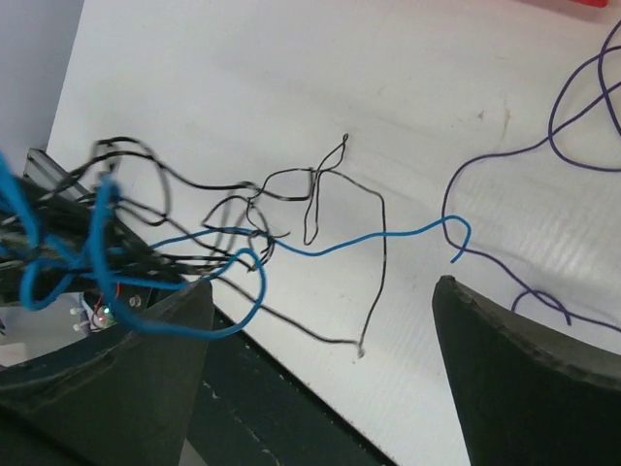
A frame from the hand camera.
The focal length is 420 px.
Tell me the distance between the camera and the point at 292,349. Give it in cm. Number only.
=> 34.3
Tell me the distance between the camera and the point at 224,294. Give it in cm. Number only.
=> 39.4
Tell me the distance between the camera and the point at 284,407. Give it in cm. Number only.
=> 34.4
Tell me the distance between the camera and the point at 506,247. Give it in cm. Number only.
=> 25.0
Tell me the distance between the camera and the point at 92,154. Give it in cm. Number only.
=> 55.2
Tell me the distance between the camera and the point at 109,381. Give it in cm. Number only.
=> 7.9
